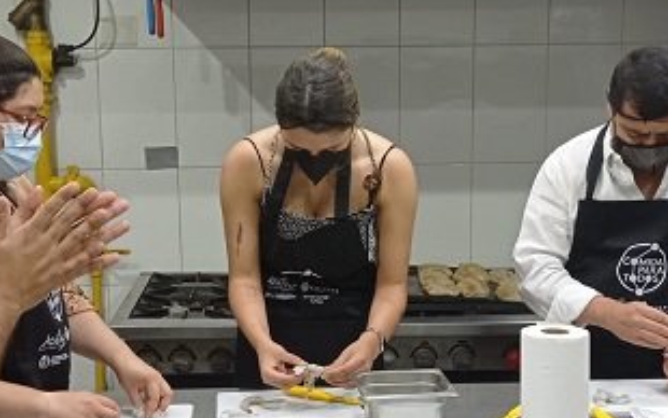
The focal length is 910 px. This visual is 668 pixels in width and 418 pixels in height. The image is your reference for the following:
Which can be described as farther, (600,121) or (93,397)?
(600,121)

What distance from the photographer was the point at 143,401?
1.63m

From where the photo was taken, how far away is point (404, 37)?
3053mm

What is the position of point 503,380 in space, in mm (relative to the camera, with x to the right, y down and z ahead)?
(489, 496, 2616)

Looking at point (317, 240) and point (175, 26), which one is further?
point (175, 26)

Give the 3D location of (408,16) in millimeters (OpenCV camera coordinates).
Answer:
(247, -639, 3041)

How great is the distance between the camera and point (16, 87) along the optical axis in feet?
4.94

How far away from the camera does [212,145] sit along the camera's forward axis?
121 inches

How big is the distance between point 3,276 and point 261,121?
2037mm

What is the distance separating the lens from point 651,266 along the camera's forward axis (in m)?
2.03

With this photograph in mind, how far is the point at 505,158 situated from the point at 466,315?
74 cm

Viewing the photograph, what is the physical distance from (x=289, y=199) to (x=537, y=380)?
31.6 inches

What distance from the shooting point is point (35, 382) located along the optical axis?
1.52m

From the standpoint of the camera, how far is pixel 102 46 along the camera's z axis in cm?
302

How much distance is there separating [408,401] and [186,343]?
1129 mm

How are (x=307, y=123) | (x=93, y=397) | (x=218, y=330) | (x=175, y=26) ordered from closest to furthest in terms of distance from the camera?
(x=93, y=397) → (x=307, y=123) → (x=218, y=330) → (x=175, y=26)

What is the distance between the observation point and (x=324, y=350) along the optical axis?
6.91 ft

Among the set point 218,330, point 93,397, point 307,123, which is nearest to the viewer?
point 93,397

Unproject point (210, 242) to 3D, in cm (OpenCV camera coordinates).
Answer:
(-43, 12, 312)

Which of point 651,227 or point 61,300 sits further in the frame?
point 651,227

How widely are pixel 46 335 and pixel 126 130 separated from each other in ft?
5.25

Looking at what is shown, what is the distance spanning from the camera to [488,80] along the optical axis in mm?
3085

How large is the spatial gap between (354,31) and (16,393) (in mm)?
1966
